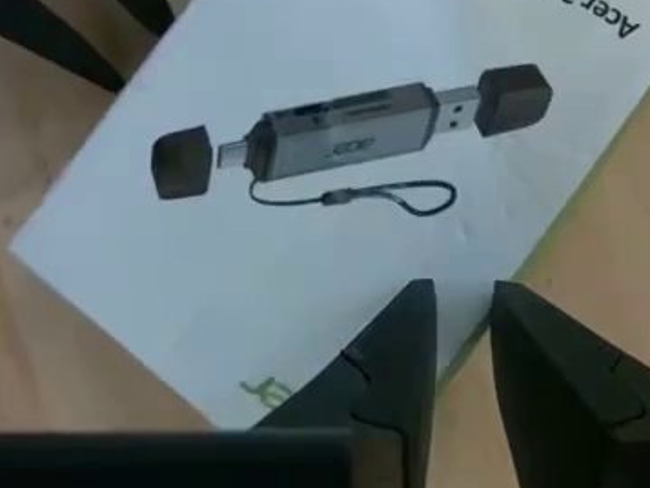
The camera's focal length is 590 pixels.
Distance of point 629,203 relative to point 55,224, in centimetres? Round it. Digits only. 11
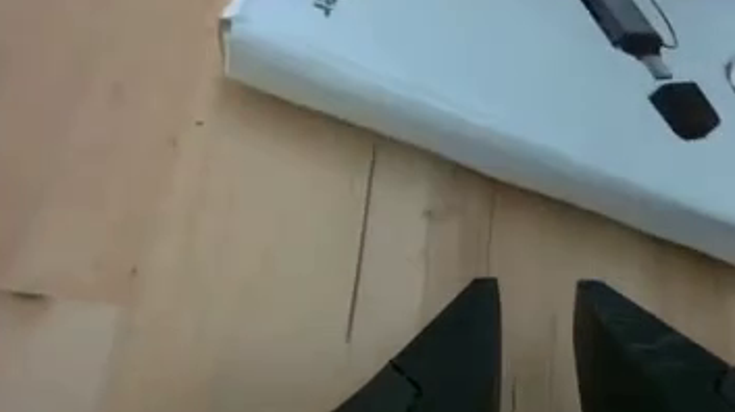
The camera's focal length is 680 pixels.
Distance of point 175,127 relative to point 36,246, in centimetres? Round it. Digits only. 3
